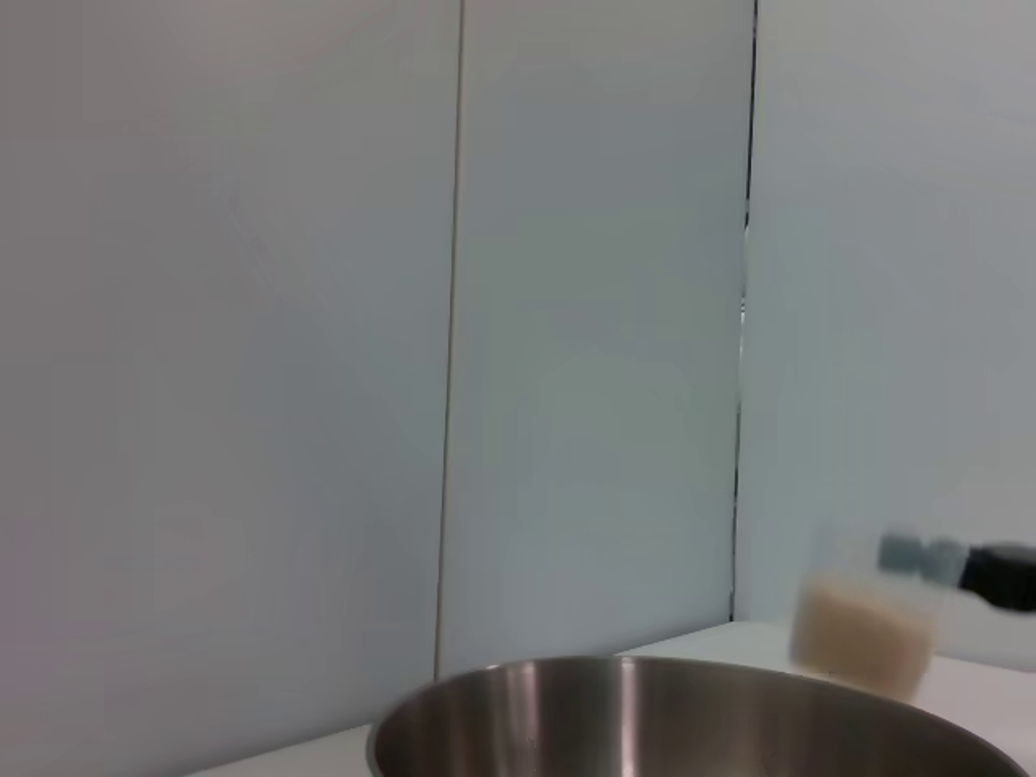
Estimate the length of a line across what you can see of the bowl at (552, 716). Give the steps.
True size: about 20.6 cm
Edge pixels: (384, 717), (933, 717)
Apparent size = 933 - 384 = 549 px
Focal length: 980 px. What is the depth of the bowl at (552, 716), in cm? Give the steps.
Depth = focal length * true size / apparent size = 980 * 20.6 / 549 = 36.8 cm
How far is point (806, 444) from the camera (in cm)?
91.9
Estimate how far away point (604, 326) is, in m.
0.80
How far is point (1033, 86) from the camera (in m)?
0.81
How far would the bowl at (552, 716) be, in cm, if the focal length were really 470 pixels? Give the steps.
Depth = focal length * true size / apparent size = 470 * 20.6 / 549 = 17.6 cm
